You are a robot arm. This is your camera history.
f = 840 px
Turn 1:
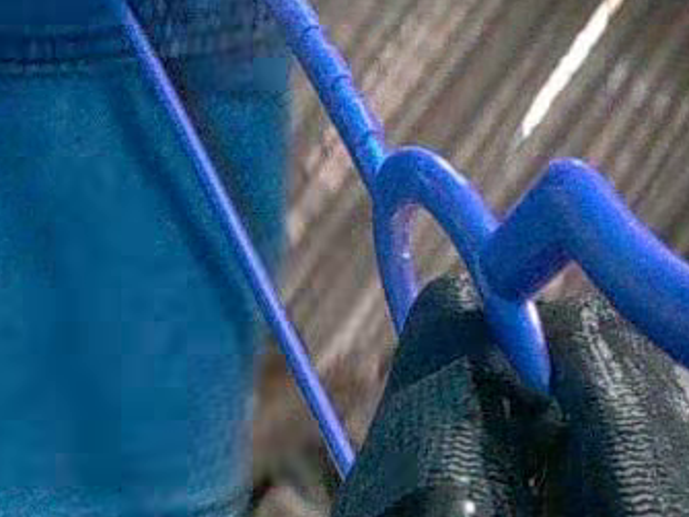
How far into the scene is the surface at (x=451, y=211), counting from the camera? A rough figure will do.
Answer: About 8 cm
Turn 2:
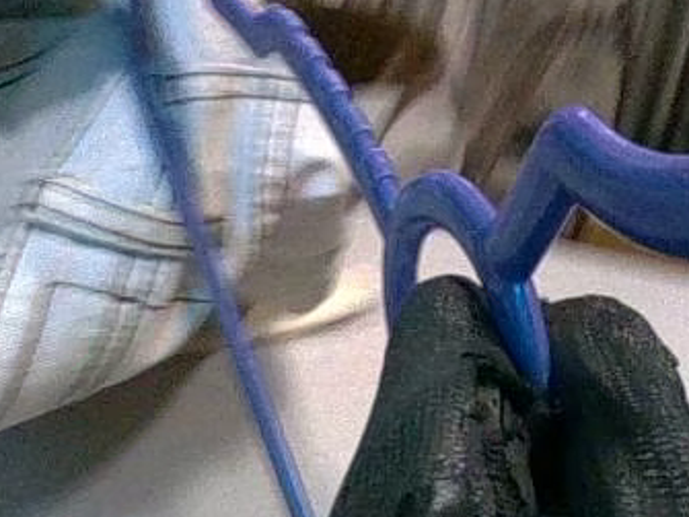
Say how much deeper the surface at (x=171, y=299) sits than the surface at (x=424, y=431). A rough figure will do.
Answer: About 20 cm
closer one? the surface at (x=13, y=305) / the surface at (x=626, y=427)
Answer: The surface at (x=626, y=427)
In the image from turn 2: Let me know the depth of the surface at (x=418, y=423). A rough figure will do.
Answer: About 7 cm
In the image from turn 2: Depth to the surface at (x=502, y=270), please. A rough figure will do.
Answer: About 8 cm
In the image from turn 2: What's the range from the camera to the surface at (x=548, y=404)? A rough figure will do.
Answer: About 7 cm
